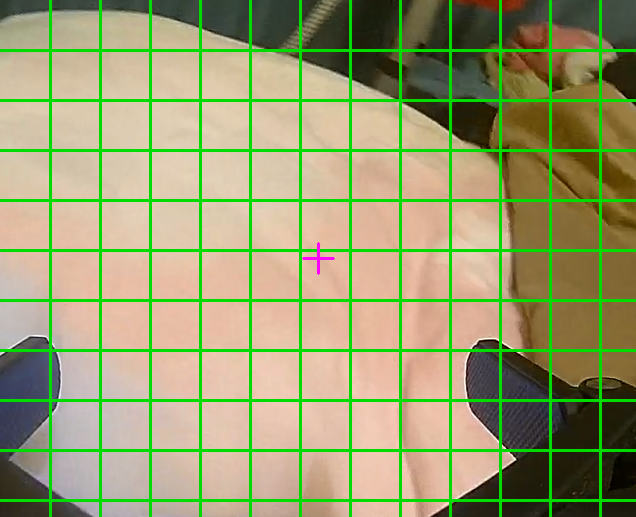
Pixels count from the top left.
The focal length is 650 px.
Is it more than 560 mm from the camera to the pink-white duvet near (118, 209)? no
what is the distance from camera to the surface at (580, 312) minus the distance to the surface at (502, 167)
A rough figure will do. -143 mm
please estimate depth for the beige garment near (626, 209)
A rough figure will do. 451 mm
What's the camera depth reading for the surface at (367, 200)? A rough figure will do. 401 mm
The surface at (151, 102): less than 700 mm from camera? yes
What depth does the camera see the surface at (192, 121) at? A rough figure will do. 390 mm
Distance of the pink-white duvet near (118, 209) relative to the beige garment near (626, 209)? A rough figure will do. 359 mm
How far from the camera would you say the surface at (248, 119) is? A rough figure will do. 415 mm
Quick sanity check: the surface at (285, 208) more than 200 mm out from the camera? yes
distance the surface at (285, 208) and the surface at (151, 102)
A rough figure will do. 113 mm
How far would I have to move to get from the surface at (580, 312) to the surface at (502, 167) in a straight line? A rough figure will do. 179 mm
